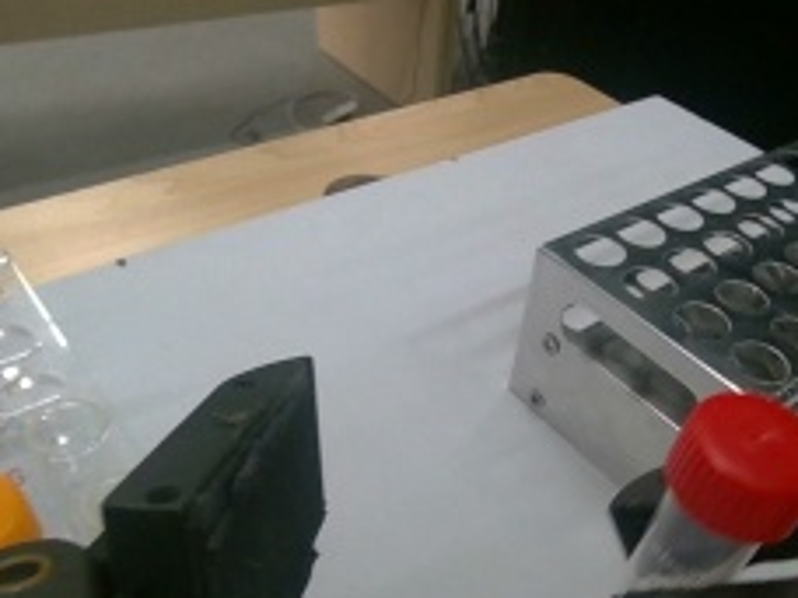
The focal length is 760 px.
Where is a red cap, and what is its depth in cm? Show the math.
Pixel: (750, 459)
Edges: (705, 527), (787, 405)
Size in the image = √((787 - 705)² + (527 - 405)²) = 147 px
True size ≈ 2.2 cm
Depth = focal length × true size / size in the image = 760 × 2.2 / 147 = 11.4 cm
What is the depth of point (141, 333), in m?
0.320
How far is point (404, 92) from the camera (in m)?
1.930
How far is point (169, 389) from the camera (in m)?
0.300
